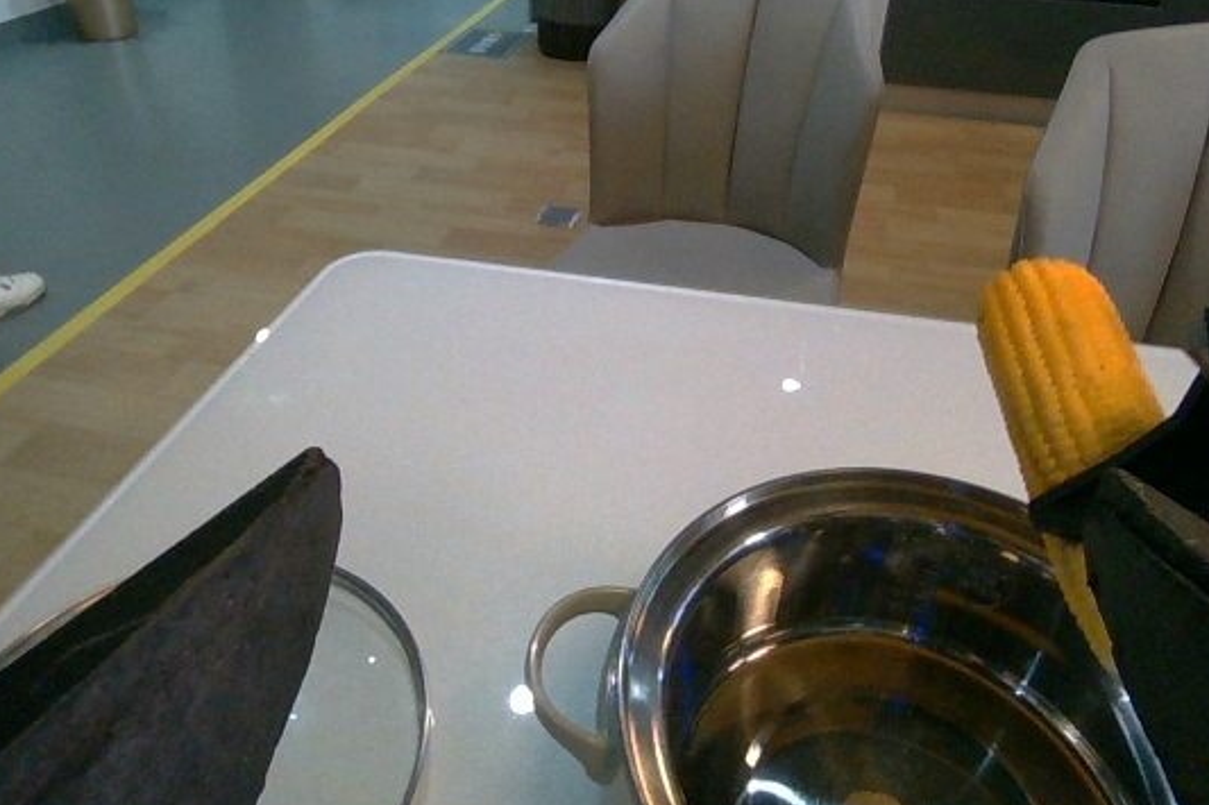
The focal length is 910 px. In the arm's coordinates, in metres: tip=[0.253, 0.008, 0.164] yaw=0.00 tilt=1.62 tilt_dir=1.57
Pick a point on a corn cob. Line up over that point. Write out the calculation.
Corn cob: pixel (1064, 361)
Spot straight below the gripper: below the image
Gap right in the image ≈ 0.124 m
Gap up in the image ≈ 0.149 m
Image right, in the arm's axes = (cos(yaw), sin(yaw)) = (cos(0.00), sin(0.00)) = (1.000, 0.000)
Image up, in the arm's axes = (-sin(yaw), cos(yaw)) = (0.000, 1.000)
Move = gap right × image right + gap up × image up = 0.124 × (1.000, 0.000) + 0.149 × (0.000, 1.000) = (0.124, 0.149) m
Target = tip + move = (0.253, 0.008) + (0.124, 0.149) = (0.377, 0.157) m
Length of the move = √(0.124² + 0.149²) = 0.194 m
Lined up before moving (within 0.02 m)? 0.194 ≥ 0.02, so no
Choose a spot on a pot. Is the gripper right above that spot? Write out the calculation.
Pot: pixel (663, 638)
Spot straight below the gripper: below the image
Gap right in the image ≈ 0.013 m
Gap up in the image ≈ 0.169 m
Image right, in the arm's axes = (cos(yaw), sin(yaw)) = (cos(0.00), sin(0.00)) = (1.000, 0.000)
Image up, in the arm's axes = (-sin(yaw), cos(yaw)) = (0.000, 1.000)
Move = gap right × image right + gap up × image up = 0.013 × (1.000, 0.000) + 0.169 × (0.000, 1.000) = (0.013, 0.169) m
Target = tip + move = (0.253, 0.008) + (0.013, 0.169) = (0.266, 0.177) m
Length of the move = √(0.013² + 0.169²) = 0.169 m
Lined up (within 0.02 m)? 0.169 ≥ 0.02, so no
